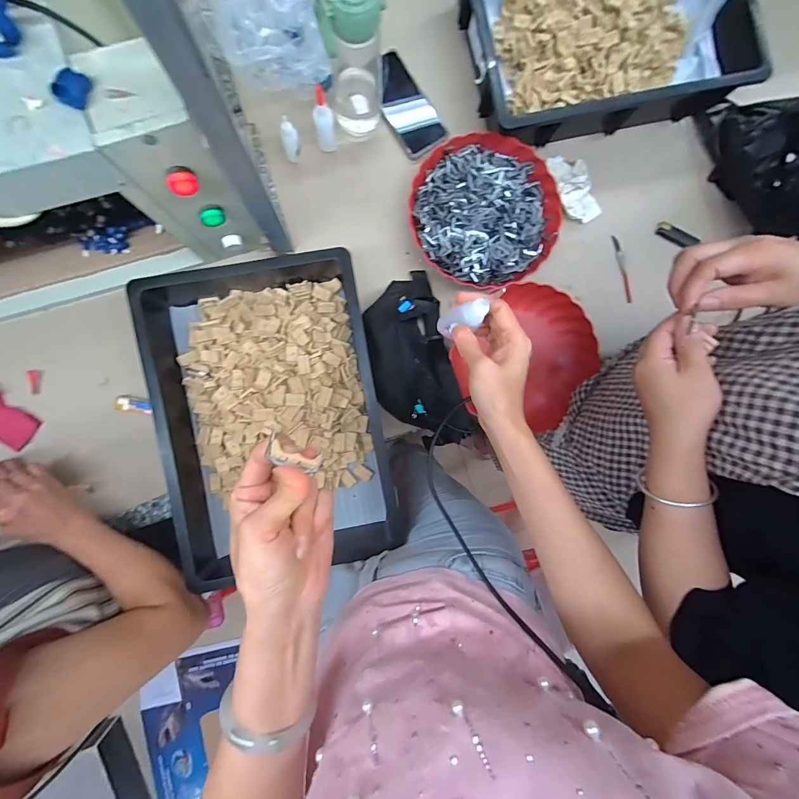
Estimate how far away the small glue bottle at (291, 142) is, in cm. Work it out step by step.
Edge pixels: (285, 115), (295, 163)
True span across the view: about 7.6 cm
Span in pixels = sqrt((295 - 285)^2 + (163 - 115)^2) = 49 px
Focal length: about 370 px
Depth = focal length * true span / span in pixels = 370 * 7.6 / 49 = 57.4 cm
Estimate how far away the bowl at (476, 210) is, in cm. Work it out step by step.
Edge pixels: (483, 132), (483, 289)
True span across the view: about 25.6 cm
Span in pixels = 289 - 132 = 157 px
Depth = focal length * true span / span in pixels = 370 * 25.6 / 157 = 60.3 cm
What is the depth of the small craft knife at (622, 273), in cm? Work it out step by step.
Edge pixels: (615, 235), (631, 303)
True span across the view: about 12.3 cm
Span in pixels = sqrt((631 - 615)^2 + (303 - 235)^2) = 70 px
Depth = focal length * true span / span in pixels = 370 * 12.3 / 70 = 65.0 cm
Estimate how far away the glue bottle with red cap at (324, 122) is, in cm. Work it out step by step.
Edge pixels: (315, 85), (332, 152)
True span across the view: about 10.4 cm
Span in pixels = sqrt((332 - 315)^2 + (152 - 85)^2) = 69 px
Depth = focal length * true span / span in pixels = 370 * 10.4 / 69 = 55.8 cm
